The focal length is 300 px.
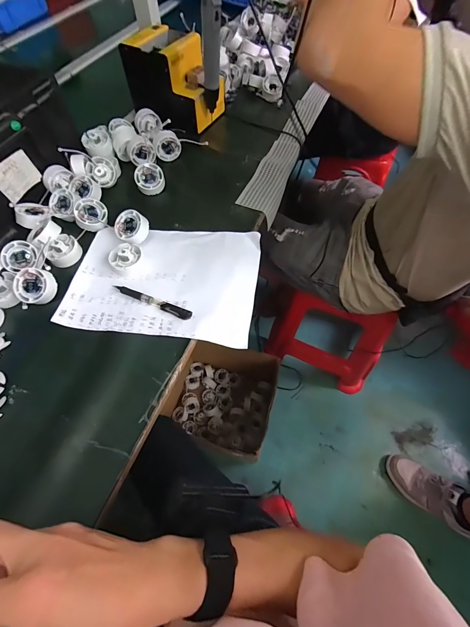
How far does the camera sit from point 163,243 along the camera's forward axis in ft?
1.718

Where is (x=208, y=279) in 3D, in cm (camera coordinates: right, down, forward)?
(-4.3, -5.5, 48.8)

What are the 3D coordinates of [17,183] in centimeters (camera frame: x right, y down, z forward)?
(-38.3, -22.9, 53.3)

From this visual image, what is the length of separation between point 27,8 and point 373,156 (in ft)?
4.599

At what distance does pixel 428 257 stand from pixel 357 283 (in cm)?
16.1

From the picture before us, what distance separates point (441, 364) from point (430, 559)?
1.970 ft

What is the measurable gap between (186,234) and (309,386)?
79.7cm

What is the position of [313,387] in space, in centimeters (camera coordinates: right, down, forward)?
(28.8, 27.2, 111.2)

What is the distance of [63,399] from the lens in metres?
0.404

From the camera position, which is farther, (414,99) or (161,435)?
(161,435)

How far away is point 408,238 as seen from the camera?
21.44 inches

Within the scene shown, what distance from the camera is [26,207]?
0.549m

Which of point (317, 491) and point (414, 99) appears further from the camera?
point (317, 491)

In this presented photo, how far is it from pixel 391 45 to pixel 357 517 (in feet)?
3.773

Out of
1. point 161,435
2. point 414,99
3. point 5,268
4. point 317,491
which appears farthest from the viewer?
point 317,491

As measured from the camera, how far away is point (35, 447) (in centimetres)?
37.7

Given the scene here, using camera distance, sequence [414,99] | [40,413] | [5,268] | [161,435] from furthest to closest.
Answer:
[161,435] > [5,268] > [40,413] > [414,99]

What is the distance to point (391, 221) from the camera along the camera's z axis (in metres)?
0.575

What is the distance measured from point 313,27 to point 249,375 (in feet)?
3.081

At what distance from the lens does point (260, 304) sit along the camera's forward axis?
121.4 centimetres

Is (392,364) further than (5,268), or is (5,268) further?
(392,364)

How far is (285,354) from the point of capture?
3.572 feet

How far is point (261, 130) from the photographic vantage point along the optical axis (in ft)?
2.406
